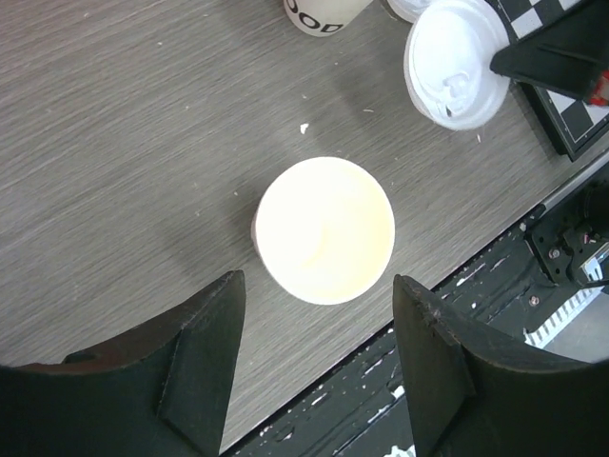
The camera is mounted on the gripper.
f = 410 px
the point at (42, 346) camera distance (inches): 12.0
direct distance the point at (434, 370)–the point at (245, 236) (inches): 10.5
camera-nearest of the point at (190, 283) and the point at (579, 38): point at (579, 38)
